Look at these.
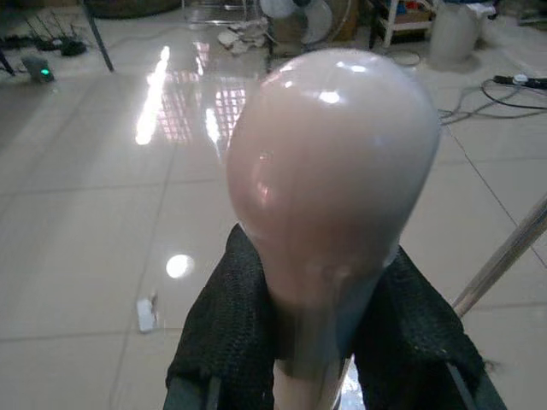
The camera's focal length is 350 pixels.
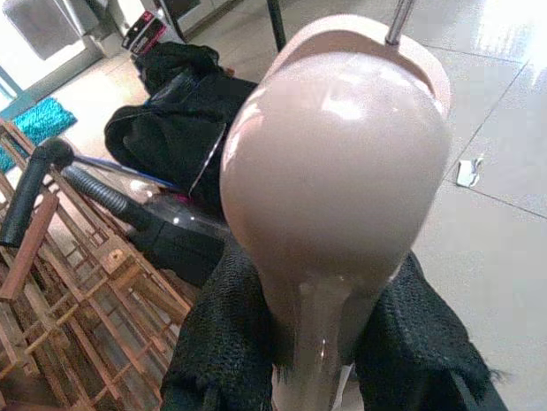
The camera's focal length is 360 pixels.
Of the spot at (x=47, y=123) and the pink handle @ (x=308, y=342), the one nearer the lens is the pink handle @ (x=308, y=342).
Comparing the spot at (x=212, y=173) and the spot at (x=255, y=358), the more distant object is the spot at (x=212, y=173).
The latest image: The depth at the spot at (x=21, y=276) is 45.2 cm.
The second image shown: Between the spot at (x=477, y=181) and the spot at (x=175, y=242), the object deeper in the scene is the spot at (x=477, y=181).
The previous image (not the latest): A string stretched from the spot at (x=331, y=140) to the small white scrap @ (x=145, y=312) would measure 87.1 cm.
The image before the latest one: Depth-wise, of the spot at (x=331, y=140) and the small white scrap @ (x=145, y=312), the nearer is the spot at (x=331, y=140).
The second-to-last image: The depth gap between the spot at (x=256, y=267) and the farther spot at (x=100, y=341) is 71.8 cm.
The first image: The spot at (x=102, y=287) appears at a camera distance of 87.6 cm.
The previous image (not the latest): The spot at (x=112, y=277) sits 89.0 cm from the camera.
